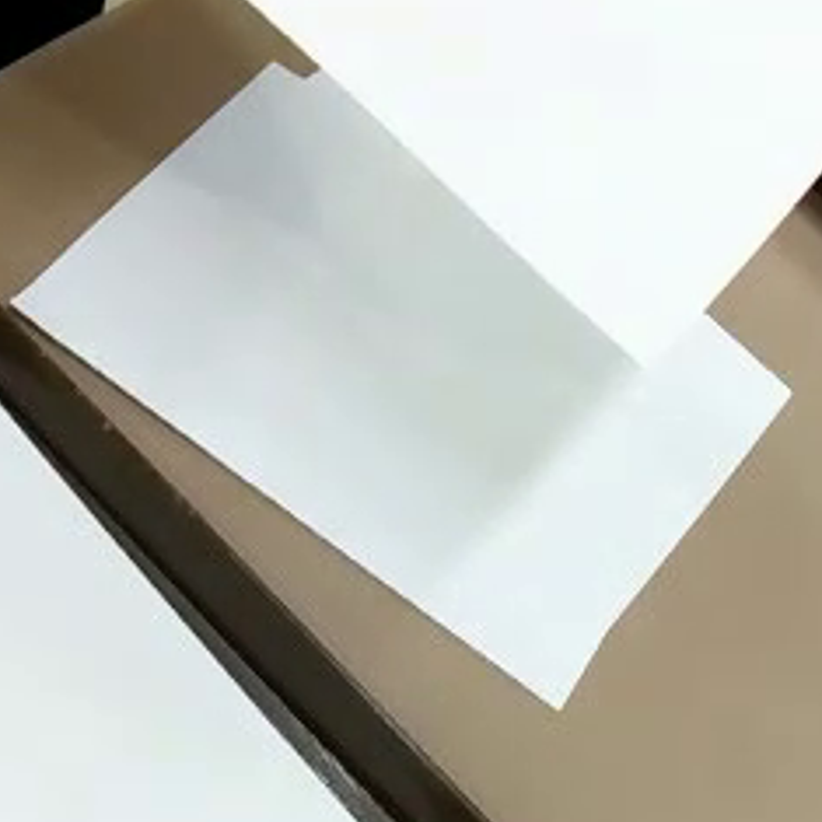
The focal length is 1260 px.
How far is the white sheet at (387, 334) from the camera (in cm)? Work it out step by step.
Physical size ≈ 30.0 cm
Opposite edges: (163, 168), (672, 544)
Size in the image = √((672 - 163)² + (544 - 168)²) = 633 px
Depth = focal length · physical size / size in the image = 1260 · 30.0 / 633 = 59.7 cm
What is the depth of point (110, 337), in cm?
54.6
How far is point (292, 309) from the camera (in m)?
0.57
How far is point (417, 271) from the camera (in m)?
0.59
